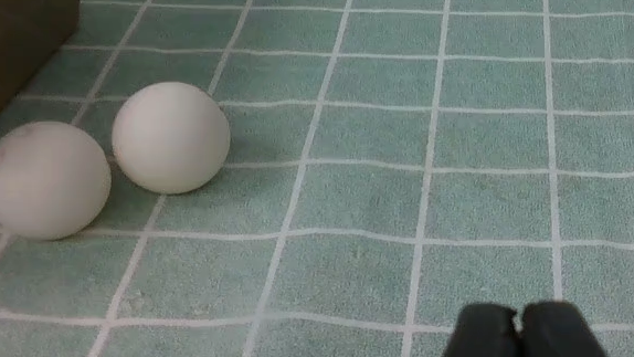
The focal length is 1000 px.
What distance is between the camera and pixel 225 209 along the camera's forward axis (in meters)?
0.382

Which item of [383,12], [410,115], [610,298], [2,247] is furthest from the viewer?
[383,12]

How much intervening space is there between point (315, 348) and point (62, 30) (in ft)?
0.716

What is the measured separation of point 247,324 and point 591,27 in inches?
9.04

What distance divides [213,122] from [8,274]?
8.4cm

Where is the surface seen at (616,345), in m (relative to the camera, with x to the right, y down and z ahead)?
(0.094, 0.053, 0.311)

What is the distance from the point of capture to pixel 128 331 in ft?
1.113

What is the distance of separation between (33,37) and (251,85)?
9.0 cm

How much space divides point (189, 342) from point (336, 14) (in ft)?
0.678

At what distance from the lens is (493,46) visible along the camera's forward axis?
452 mm

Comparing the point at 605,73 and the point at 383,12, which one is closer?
the point at 605,73

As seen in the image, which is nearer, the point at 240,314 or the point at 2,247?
the point at 240,314

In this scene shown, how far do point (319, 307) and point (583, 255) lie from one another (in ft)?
0.305

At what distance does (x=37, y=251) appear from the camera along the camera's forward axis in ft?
1.222

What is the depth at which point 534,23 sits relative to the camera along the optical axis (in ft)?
1.528

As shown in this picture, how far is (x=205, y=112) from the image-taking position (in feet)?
1.229

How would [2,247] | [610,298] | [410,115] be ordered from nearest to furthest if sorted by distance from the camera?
1. [610,298]
2. [2,247]
3. [410,115]

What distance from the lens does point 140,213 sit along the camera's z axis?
0.382m

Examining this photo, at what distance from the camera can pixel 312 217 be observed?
1.219 ft

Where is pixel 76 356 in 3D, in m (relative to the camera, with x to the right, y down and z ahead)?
(-0.073, 0.055, 0.333)

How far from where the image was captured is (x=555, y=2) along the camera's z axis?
18.87 inches

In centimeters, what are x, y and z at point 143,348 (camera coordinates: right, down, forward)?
(-5.3, 5.3, 33.3)
